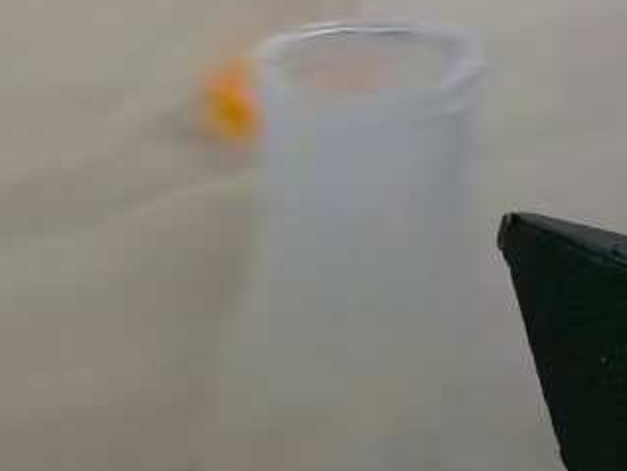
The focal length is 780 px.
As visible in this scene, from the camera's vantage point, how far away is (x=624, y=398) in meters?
0.081

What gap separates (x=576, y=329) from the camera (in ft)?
0.296

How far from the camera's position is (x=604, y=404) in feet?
0.277

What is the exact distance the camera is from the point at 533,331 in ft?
0.332

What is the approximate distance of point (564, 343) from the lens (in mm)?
93

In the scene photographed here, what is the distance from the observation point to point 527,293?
103 mm

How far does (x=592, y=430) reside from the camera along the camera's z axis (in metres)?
0.086
